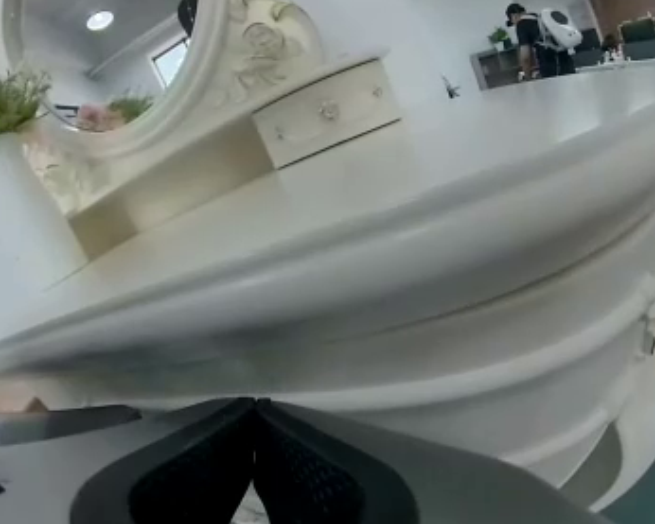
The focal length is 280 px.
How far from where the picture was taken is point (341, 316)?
7.1 cm

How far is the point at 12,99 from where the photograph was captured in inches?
7.89

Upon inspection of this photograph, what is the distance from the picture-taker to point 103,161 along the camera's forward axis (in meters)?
0.399

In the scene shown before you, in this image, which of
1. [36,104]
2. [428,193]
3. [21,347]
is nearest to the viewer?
[428,193]

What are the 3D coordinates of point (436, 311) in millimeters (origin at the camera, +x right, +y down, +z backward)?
(27, 12, -71)

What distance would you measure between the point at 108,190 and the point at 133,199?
0.057m

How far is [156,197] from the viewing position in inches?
15.94

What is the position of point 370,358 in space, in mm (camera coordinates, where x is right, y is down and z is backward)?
(14, 30, -90)

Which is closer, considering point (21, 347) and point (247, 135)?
point (21, 347)

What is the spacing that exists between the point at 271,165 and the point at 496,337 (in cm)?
34.0

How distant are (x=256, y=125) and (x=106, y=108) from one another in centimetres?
46.1

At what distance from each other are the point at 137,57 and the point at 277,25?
4447mm

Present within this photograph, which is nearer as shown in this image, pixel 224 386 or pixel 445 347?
pixel 445 347

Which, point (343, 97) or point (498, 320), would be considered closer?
point (498, 320)

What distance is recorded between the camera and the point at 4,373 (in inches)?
4.08

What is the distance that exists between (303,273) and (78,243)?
0.433m

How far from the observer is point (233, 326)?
0.074 meters

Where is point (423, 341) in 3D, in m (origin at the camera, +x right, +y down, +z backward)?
(0.027, 0.022, -0.080)

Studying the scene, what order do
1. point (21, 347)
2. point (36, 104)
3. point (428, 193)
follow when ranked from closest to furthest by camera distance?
point (428, 193) < point (21, 347) < point (36, 104)

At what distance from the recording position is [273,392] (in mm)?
110

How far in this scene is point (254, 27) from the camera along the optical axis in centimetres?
34.7

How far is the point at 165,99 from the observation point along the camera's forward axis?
0.370 metres

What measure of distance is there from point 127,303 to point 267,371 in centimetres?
5.9
